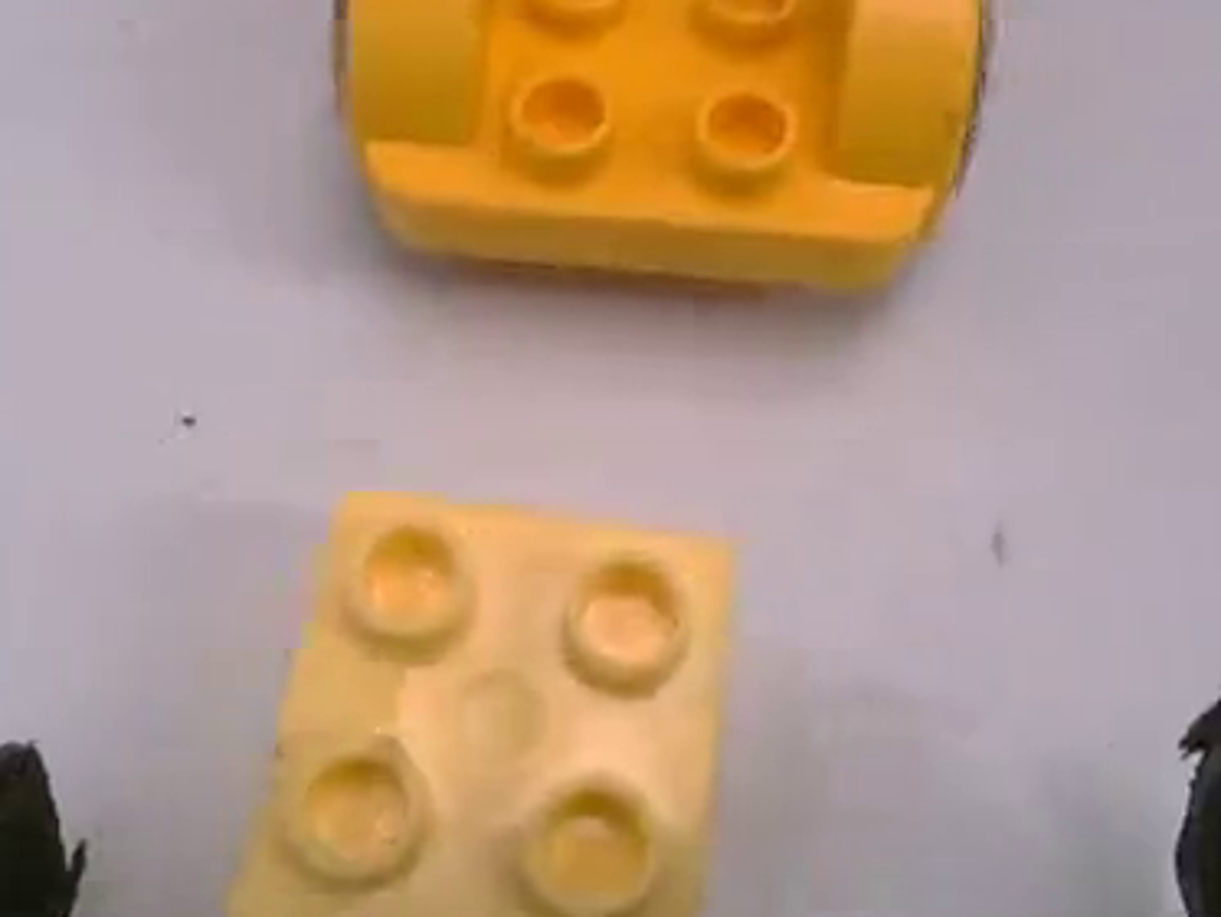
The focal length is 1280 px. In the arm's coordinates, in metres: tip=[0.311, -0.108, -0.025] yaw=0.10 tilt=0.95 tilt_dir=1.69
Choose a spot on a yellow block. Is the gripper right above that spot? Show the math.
Yellow block: pixel (463, 915)
Where the gripper would land: (623, 810)
Offset right in the image ≈ -0.011 m
Offset up in the image ≈ -0.008 m
Image right, in the arm's axes = (cos(yaw), sin(yaw)) = (cos(0.10), sin(0.10)) = (0.995, 0.100)
Image up, in the arm's axes = (-sin(yaw), cos(yaw)) = (-0.100, 0.995)
Move = offset right × image right + offset up × image up = -0.011 × (0.995, 0.100) + (-0.008) × (-0.100, 0.995) = (-0.010, -0.009) m
Target = tip + move = (0.311, -0.108) + (-0.010, -0.009) = (0.301, -0.117) m
Distance to move = √((-0.010)² + (-0.009)²) = 0.013 m
Lined up (within 0.02 m)? 0.013 < 0.02, so yes
